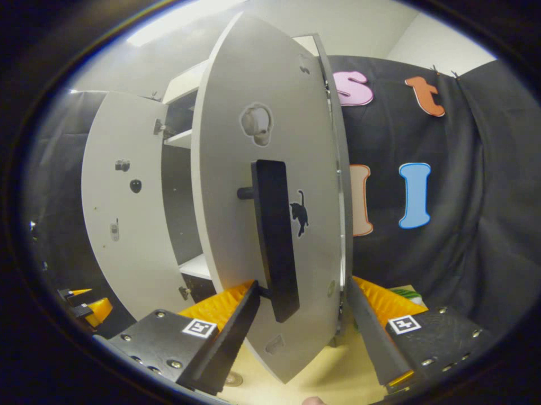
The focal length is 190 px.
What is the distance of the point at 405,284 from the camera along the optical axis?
1.903ft

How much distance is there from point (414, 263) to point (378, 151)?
577 mm

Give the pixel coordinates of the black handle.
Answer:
(275,236)

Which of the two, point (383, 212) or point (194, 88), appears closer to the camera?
point (194, 88)

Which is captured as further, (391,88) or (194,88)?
(391,88)

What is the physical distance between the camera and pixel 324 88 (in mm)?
281

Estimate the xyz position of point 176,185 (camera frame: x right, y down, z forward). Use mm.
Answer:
(-314, -63, 539)

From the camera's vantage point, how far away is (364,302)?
0.091m

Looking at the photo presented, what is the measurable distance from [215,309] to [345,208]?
26.2 cm

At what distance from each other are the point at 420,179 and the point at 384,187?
16.6cm

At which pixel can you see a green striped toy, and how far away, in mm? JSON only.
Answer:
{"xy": [406, 292], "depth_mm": 420}

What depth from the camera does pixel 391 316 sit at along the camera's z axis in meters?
0.066

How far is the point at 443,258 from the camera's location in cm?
49.4

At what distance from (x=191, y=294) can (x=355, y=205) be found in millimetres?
715

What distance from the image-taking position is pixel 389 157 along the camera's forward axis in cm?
55.3

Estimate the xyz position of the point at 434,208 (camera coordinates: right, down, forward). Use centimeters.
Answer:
(65.9, 2.5, 50.3)

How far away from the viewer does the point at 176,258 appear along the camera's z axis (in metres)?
0.496

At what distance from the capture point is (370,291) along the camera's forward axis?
0.103 metres
